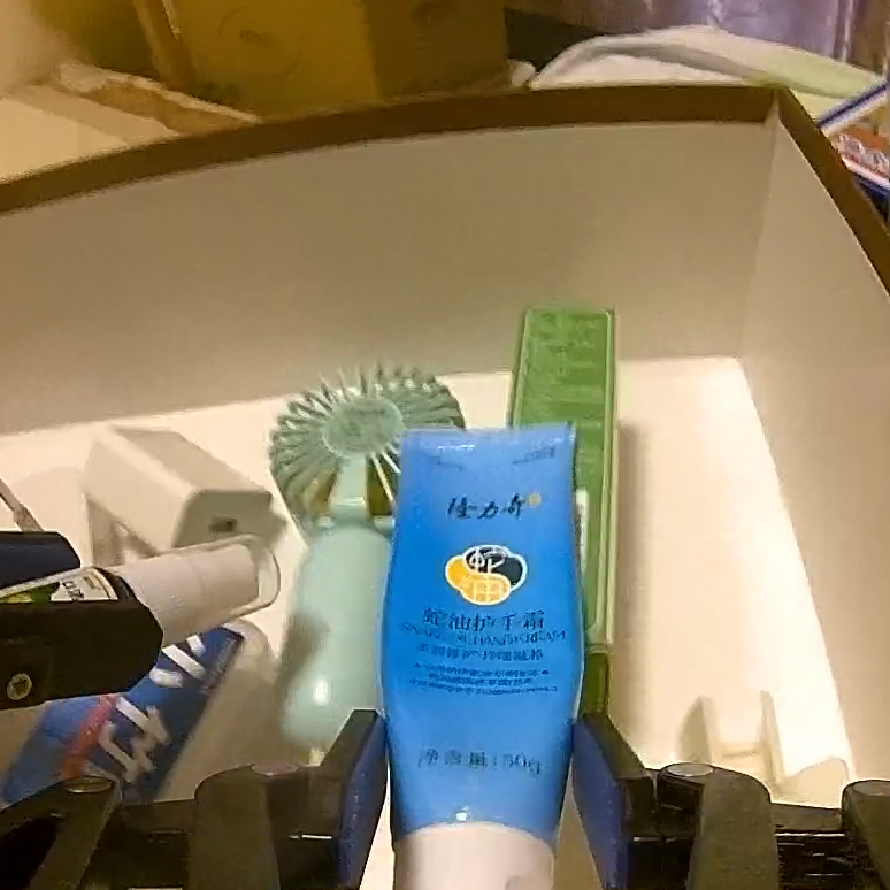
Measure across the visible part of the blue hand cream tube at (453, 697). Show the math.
Real size ≈ 3.3 cm
Endpoints: (383, 700), (577, 694)
Size in pixels = √((577 - 383)² + (700 - 694)²) = 194 px
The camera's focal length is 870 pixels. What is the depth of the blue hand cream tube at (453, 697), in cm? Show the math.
Distance from the camera = focal length × real size / size in pixels = 870 × 3.3 / 194 = 14.8 cm
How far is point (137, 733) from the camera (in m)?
0.216
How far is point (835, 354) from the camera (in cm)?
22.0
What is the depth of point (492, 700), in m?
0.145
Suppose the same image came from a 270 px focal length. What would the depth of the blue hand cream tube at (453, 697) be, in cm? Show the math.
Distance from the camera = focal length × real size / size in pixels = 270 × 3.3 / 194 = 4.6 cm
